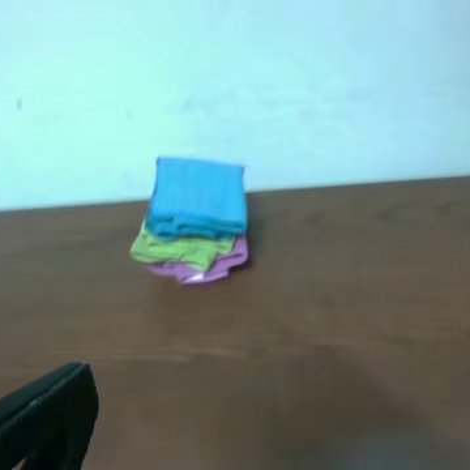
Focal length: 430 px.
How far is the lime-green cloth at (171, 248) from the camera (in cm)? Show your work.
True size: about 10.9 cm
Endpoints: (132, 244), (217, 254)
Size in pixels = sqrt((217 - 132)^2 + (254 - 244)^2) = 86 px
Distance from the camera = focal length * true size / size in pixels = 430 * 10.9 / 86 = 54.5 cm
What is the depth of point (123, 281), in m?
0.580
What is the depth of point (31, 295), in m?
0.571
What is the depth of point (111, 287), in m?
0.572
